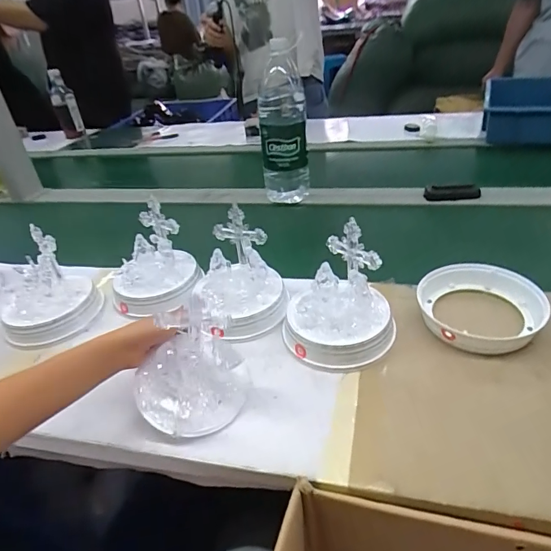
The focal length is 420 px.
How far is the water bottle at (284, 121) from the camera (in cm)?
88.6
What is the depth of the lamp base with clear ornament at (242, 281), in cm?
61.2
